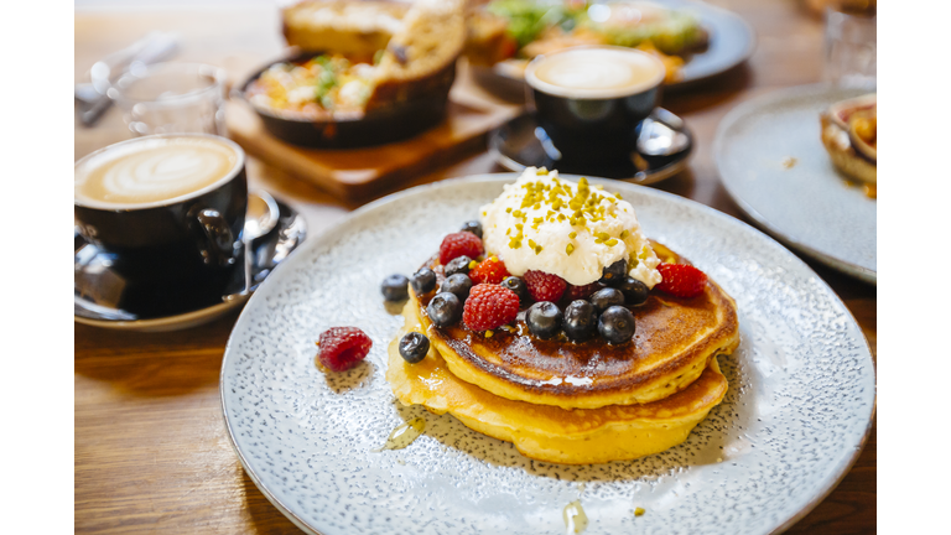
### Can u tell how long the cast iron skillet is
Report lengths in mm.
I'd guess 151 millimeters.

### How far off is the golden pancake @ x=555, y=421 from whoever took this picture (mm)?
About 321 millimeters.

### How wide is the black coffee cup @ x=171, y=238, so I know how far to open the claw (mm)?
About 92 millimeters.

### Given the black coffee cup @ x=171, y=238 and the drinking glass @ x=172, y=98, return the one farther from the camera.
The drinking glass is deeper.

